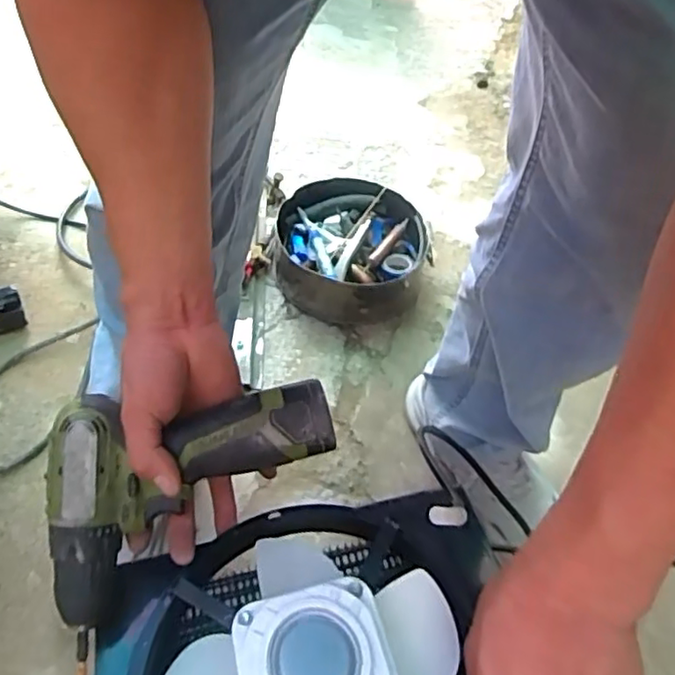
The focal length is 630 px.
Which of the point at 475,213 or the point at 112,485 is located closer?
the point at 112,485

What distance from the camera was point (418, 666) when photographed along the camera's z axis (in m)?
0.434

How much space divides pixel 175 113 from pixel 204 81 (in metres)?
0.032

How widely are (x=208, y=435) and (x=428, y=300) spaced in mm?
617

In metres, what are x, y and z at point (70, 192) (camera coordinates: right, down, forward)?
(-0.474, -0.260, 1.042)

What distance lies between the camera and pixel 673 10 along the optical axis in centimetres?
36.2

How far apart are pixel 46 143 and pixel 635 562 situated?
111.7 cm

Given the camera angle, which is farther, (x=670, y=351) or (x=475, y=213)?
(x=475, y=213)

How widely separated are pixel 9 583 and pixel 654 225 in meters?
0.681

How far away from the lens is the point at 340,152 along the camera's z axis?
4.002ft

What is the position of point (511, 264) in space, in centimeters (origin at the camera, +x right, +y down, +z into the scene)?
(14.1, -6.5, 53.4)

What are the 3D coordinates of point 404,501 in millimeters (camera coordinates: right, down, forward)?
(46, 115, 491)

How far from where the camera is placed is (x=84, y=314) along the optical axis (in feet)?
2.955

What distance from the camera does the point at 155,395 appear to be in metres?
0.413

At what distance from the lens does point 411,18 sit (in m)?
1.702

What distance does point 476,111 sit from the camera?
1410 mm

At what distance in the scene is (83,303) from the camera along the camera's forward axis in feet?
3.012

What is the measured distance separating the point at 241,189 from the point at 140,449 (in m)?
0.250

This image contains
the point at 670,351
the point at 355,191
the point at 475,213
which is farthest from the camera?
the point at 475,213

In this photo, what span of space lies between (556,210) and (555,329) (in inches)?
4.53

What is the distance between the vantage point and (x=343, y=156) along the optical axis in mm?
1211

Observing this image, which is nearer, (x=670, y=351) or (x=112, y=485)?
(x=670, y=351)

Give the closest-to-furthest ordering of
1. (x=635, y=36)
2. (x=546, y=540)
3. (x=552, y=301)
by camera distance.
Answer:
(x=546, y=540)
(x=635, y=36)
(x=552, y=301)
